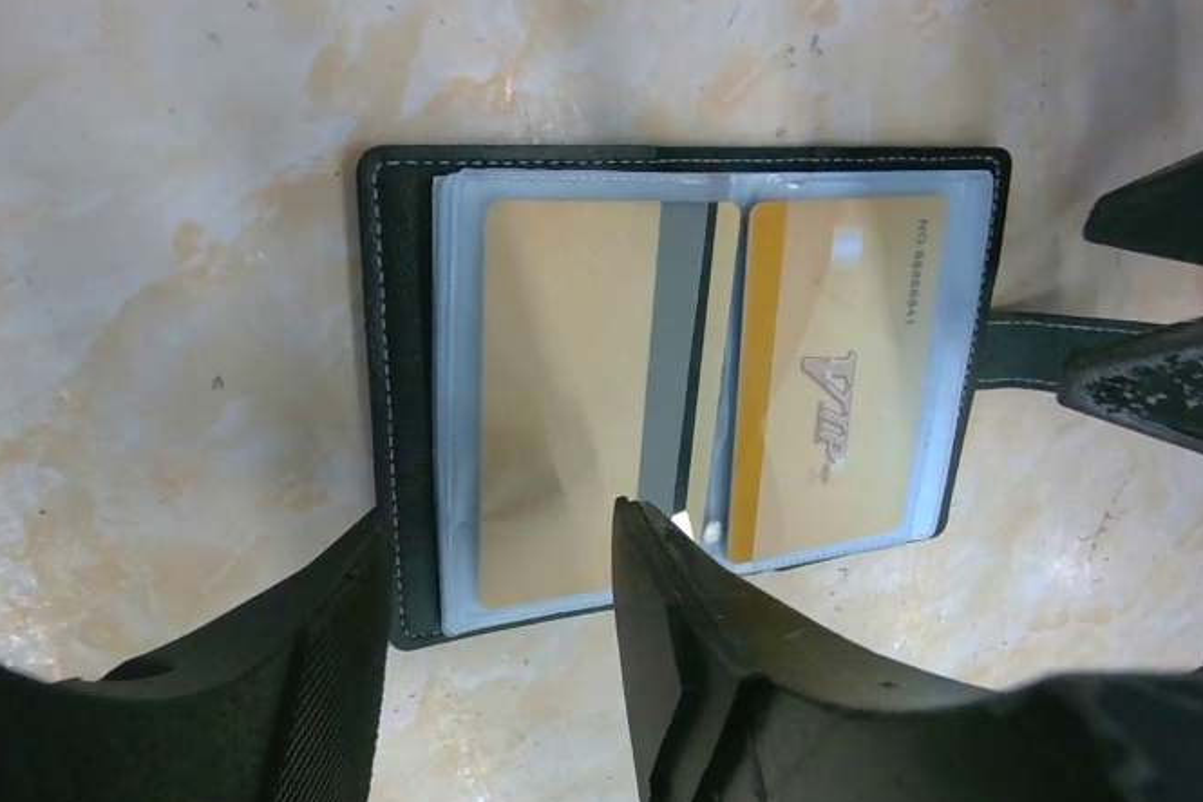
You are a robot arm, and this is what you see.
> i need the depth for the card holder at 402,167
13.9 centimeters
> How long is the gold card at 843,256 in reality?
8.6 centimeters
